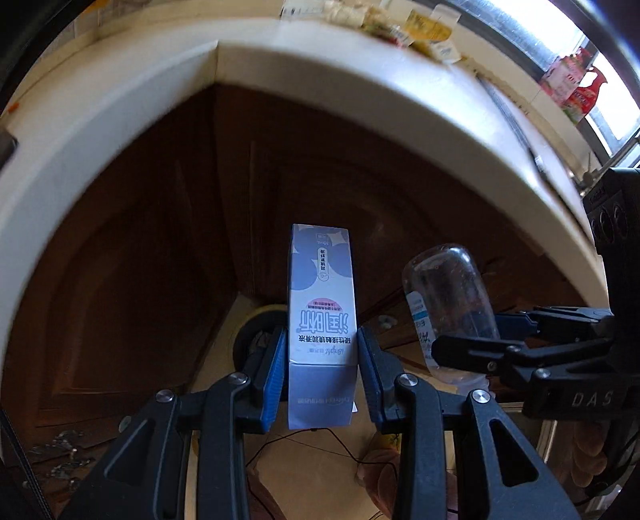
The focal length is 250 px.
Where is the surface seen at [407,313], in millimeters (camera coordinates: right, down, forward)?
(149, 71, 385)

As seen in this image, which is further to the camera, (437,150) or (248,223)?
(248,223)

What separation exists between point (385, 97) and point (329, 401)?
0.609ft

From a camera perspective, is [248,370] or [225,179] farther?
[225,179]

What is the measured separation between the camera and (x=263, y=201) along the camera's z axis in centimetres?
29.3

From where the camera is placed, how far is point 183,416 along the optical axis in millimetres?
60

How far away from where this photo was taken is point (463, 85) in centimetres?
21.4

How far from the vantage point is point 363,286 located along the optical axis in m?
0.383

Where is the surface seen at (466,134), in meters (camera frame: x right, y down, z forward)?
(0.102, -0.093, 0.127)

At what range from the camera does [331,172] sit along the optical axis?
0.704 ft

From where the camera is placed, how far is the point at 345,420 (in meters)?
0.110

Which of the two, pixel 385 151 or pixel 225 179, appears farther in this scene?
pixel 225 179

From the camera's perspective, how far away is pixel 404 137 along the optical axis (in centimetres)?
15.0

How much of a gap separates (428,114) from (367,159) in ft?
0.223

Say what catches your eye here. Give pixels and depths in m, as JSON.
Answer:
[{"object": "bottle", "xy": [447, 303], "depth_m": 0.128}]

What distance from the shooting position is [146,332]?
260 mm

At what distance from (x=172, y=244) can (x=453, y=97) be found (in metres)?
0.329

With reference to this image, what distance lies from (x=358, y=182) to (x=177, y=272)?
25.3cm
